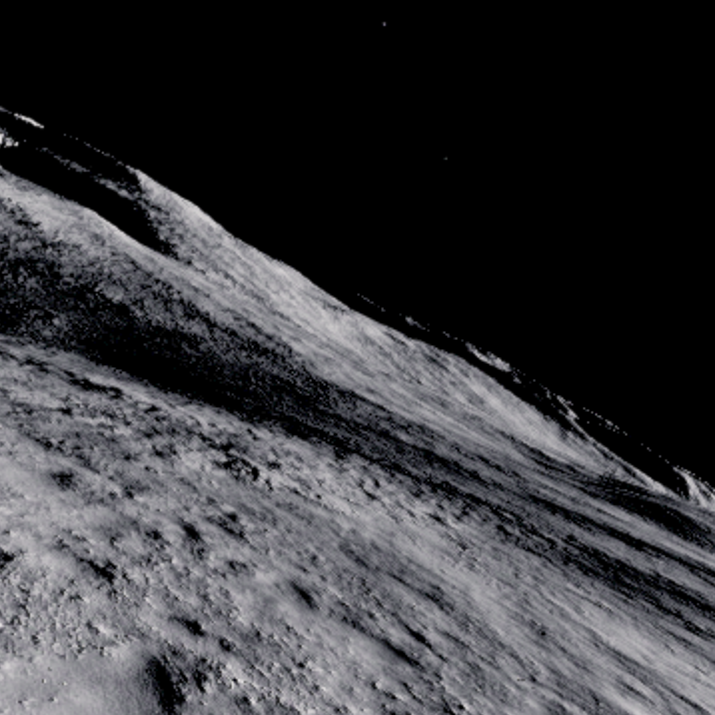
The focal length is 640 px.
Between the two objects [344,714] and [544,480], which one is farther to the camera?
[544,480]

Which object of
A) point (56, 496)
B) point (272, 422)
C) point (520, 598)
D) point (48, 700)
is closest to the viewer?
point (48, 700)

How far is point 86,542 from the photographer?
7.65m

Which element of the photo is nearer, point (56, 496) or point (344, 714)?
point (344, 714)

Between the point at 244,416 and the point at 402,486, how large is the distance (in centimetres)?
1440

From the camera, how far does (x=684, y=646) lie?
18.6 m

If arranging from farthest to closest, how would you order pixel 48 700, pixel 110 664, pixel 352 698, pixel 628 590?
1. pixel 628 590
2. pixel 352 698
3. pixel 110 664
4. pixel 48 700

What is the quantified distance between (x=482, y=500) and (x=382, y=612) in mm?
30890

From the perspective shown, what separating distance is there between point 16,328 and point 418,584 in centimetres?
5244

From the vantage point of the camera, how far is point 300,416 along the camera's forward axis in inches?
2079

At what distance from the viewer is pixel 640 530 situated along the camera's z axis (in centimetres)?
5873

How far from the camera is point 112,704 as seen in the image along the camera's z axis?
450 cm

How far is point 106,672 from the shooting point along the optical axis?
4.91m

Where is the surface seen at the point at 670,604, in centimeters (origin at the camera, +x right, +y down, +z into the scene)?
(1312, 1041, 2495)

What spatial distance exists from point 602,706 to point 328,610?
4.88m

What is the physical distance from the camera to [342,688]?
20.8ft

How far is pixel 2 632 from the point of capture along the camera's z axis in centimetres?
492

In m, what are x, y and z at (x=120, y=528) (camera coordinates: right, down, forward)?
(-3.24, 2.41, 8.72)

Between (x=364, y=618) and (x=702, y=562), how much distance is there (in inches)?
1873

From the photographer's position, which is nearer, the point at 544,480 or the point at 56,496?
the point at 56,496

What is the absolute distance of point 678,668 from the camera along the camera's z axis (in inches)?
605

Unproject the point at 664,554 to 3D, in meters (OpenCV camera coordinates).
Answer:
(21.30, 13.79, 41.77)

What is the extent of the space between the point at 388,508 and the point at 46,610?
18288mm
